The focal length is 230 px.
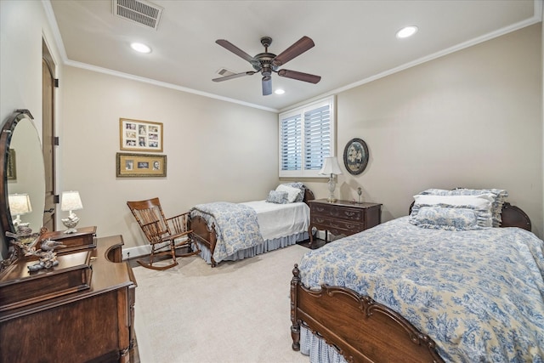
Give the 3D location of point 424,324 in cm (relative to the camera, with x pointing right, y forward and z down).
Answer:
(71, 106, 66)

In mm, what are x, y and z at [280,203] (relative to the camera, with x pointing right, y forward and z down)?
(172, 4383, 425)

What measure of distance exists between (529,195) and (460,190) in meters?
0.58

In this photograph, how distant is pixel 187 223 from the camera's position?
403 centimetres

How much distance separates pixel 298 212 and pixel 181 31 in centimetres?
322

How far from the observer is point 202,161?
14.1 feet

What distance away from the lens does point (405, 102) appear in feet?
10.7

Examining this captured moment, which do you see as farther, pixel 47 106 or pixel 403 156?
pixel 403 156

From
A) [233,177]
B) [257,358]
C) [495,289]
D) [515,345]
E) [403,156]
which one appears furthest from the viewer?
[233,177]

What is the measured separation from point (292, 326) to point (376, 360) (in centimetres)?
65

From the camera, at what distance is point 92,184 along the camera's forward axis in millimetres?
3312

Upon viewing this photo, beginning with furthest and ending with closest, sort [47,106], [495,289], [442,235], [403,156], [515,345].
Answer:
[403,156]
[47,106]
[442,235]
[495,289]
[515,345]

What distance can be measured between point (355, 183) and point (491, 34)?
2.37m

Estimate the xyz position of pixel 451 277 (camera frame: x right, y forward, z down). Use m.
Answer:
(0.93, 1.18, 0.50)

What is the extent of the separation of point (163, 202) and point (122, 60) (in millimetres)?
2157

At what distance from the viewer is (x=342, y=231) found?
11.4 feet

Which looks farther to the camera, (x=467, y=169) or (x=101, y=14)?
(x=467, y=169)

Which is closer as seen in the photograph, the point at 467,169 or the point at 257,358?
the point at 257,358

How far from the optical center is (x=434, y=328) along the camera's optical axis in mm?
1023

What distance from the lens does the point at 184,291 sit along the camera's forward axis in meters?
2.57

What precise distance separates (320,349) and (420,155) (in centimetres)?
276

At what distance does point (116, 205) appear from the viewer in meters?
3.49

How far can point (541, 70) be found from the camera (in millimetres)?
2273
